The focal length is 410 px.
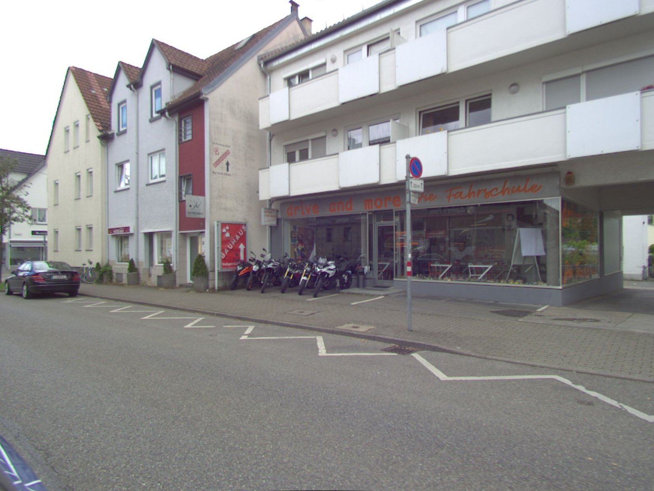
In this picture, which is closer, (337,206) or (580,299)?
(580,299)

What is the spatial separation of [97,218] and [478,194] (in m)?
19.4

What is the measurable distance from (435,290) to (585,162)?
5.07 meters

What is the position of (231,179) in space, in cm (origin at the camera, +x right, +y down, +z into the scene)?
(-380, -256, 1610)

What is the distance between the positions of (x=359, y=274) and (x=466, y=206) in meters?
4.13

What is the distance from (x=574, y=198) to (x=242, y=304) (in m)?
9.74

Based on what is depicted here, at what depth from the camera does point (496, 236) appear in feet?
54.9

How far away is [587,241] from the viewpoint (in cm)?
1450

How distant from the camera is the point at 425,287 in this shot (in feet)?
41.4

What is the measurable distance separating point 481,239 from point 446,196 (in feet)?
19.4

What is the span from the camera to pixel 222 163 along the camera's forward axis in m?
15.8

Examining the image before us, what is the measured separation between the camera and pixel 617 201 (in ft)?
46.4

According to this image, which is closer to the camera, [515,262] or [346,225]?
[515,262]

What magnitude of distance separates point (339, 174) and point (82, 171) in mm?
17329

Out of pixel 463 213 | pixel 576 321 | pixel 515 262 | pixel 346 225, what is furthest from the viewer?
pixel 346 225

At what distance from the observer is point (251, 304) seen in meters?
12.0

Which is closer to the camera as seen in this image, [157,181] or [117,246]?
[157,181]

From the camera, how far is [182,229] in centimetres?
1689

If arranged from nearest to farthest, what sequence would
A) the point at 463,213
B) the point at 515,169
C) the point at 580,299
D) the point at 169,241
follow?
the point at 515,169, the point at 580,299, the point at 463,213, the point at 169,241

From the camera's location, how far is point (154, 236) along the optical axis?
18.2 m

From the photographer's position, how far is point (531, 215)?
52.4ft

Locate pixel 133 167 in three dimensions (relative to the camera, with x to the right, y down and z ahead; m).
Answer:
(-9.37, -3.64, 19.57)

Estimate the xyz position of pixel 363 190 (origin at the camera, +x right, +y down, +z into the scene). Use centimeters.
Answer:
(121, -179, 1365)
